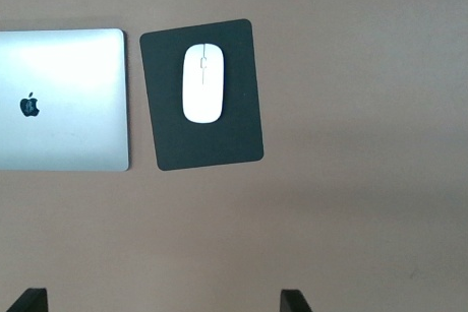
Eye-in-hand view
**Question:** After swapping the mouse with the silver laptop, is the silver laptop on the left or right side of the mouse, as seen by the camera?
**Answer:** right

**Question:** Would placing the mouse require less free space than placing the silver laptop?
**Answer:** yes

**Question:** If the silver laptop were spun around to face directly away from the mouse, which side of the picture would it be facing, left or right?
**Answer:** left

